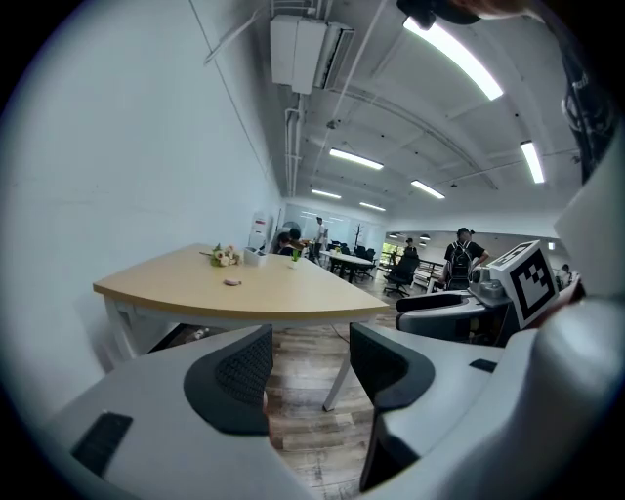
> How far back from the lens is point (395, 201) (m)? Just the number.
5.481
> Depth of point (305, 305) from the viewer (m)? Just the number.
0.454
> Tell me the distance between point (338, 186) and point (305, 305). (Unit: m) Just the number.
5.796
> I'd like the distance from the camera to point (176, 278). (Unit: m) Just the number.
0.393
